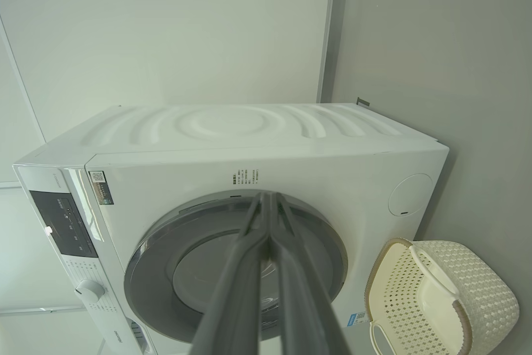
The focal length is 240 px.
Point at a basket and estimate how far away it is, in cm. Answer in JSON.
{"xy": [468, 295], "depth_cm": 34.8}
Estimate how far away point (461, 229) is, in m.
0.442
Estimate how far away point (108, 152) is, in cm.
39.3
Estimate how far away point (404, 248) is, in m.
0.463
